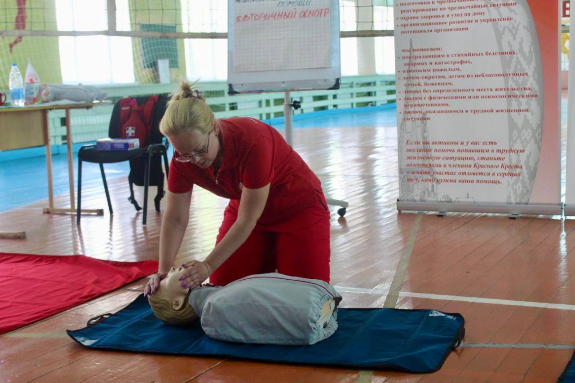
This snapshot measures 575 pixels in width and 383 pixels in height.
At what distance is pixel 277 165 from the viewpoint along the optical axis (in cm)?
251

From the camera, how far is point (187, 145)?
214 centimetres

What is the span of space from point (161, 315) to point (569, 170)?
2.78 m

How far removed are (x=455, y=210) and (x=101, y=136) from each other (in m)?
6.60

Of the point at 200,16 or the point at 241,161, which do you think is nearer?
the point at 241,161

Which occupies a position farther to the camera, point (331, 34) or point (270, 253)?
point (331, 34)

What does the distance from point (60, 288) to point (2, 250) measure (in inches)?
40.6

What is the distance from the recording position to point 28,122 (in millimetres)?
4609

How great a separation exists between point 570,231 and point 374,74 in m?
13.1

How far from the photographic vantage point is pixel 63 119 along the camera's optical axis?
9406mm

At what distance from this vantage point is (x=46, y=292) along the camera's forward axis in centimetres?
304

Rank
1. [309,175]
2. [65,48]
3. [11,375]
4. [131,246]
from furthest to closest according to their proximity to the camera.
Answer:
[65,48], [131,246], [309,175], [11,375]

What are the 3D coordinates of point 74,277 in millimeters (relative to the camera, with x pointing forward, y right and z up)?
(3240, -1035, -419)

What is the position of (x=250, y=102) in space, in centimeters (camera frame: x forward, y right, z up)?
(1268, -70, 170)

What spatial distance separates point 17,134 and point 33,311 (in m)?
2.10

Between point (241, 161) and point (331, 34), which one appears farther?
point (331, 34)

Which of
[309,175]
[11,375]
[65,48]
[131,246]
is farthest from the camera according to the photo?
[65,48]

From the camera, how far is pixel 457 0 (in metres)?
4.12

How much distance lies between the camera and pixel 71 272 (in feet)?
10.9

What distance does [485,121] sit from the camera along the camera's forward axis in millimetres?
4191

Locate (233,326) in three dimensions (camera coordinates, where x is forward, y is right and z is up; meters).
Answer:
(2.28, -0.18, -0.46)

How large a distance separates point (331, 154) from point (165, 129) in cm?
588

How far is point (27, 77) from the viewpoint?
4574mm
